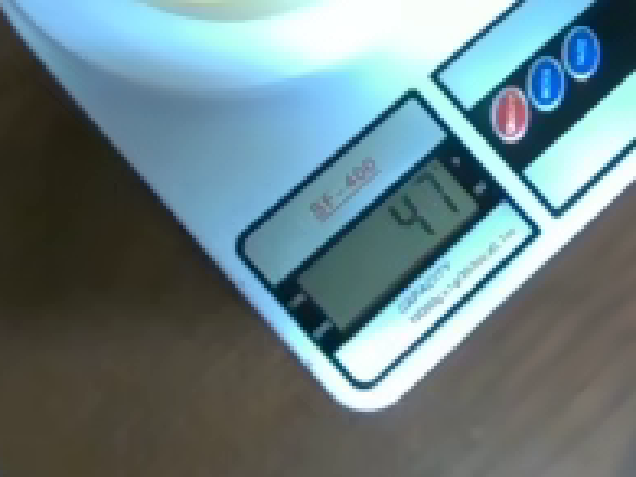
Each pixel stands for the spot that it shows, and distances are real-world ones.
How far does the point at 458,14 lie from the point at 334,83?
0.042 m

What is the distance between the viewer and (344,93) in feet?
1.000

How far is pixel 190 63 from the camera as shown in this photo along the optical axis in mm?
296

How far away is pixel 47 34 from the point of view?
30.3 cm

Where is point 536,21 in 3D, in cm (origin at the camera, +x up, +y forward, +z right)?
(6.4, 30.6, 6.5)

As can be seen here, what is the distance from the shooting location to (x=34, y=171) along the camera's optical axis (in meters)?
0.333

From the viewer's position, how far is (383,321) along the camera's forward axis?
298mm

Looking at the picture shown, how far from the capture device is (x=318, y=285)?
299 millimetres

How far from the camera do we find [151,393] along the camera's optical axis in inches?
12.49

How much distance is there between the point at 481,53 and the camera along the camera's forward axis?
305 mm

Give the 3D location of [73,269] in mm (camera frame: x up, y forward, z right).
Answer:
(-8, 326, -69)

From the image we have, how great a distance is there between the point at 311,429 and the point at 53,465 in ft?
0.232

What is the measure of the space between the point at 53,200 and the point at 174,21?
0.072 m

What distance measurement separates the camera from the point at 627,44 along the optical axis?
0.304 m

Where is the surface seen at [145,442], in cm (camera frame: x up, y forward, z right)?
(-5.6, 31.5, -4.6)
